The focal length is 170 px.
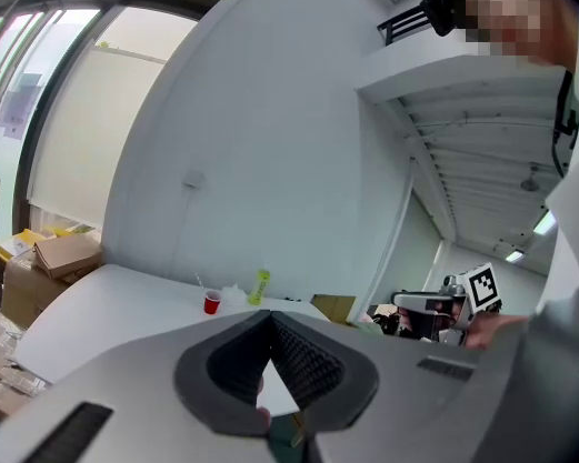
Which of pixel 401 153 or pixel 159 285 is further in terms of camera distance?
pixel 401 153

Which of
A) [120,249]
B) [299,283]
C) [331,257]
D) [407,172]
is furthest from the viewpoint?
[407,172]

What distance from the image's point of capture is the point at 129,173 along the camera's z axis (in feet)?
1.710

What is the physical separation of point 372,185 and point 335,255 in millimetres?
688

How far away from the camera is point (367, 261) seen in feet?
5.220

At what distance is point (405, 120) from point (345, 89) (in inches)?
29.27

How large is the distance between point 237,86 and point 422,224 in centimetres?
356.7

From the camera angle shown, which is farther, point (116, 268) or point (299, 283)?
point (299, 283)

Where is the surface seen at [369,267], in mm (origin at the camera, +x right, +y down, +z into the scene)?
(823, 359, 1641)

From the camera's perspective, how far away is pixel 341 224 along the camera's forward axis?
4.140 ft

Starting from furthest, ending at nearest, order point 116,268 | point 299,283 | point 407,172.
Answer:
1. point 407,172
2. point 299,283
3. point 116,268

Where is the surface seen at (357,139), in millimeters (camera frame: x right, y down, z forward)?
(527, -699, 1164)

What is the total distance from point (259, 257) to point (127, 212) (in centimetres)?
72.5

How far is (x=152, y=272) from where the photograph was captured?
2.180ft

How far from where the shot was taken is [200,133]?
0.653 metres

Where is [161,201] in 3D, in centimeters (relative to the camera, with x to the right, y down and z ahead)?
(-57.8, -14.1, 63.2)

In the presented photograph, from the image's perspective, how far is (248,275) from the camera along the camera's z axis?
951mm

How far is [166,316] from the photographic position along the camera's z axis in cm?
44.3

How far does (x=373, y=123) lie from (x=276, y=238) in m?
1.275

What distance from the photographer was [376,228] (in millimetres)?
1539

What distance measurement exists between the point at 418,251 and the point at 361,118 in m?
2.997

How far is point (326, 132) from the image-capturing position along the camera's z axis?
100.8cm

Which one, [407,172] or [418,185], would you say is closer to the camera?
[407,172]
